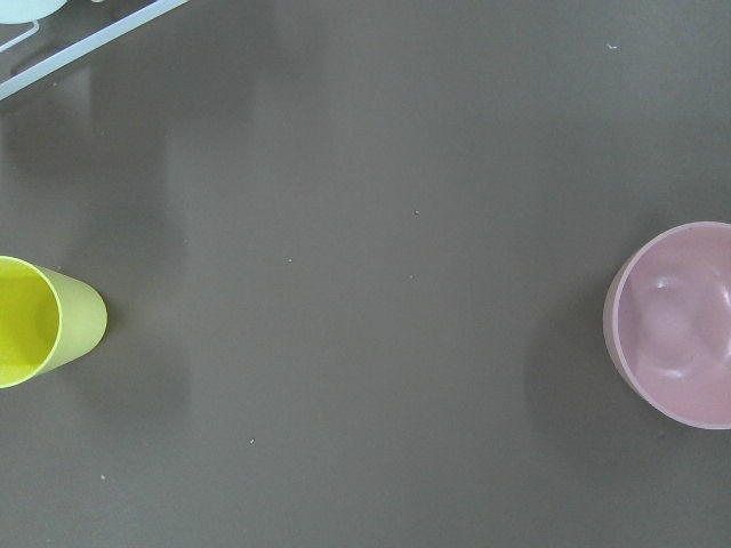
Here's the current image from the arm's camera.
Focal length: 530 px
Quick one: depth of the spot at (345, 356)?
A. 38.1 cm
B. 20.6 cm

A. 38.1 cm

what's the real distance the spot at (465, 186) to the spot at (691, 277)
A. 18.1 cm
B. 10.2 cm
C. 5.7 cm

A. 18.1 cm

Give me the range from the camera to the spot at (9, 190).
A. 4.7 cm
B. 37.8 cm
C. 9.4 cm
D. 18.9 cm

B. 37.8 cm

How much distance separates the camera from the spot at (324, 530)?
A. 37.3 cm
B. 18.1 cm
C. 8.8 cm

A. 37.3 cm

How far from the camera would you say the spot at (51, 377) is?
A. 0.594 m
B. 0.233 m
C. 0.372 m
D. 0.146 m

C. 0.372 m

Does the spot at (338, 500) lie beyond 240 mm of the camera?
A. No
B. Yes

B. Yes

